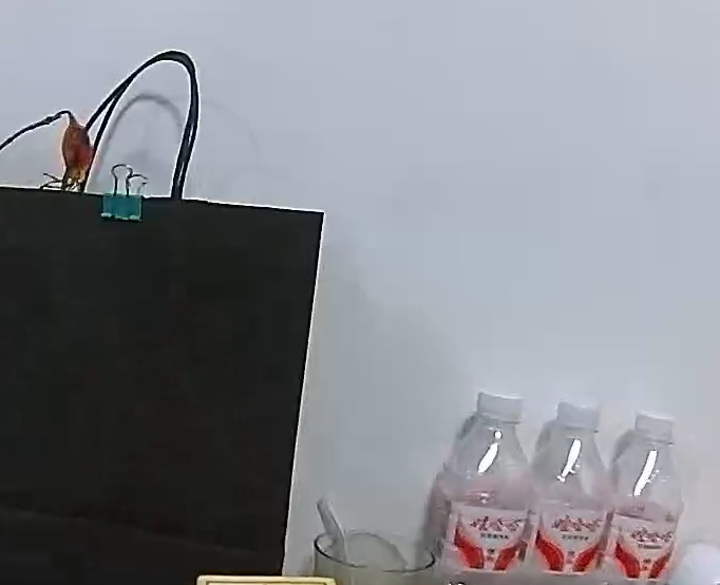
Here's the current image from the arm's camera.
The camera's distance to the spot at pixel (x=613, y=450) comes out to 58 cm.
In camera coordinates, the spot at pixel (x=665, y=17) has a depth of 58 cm.
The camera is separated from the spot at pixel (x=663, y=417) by 56 cm.
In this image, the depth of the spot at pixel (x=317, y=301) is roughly 56 cm.
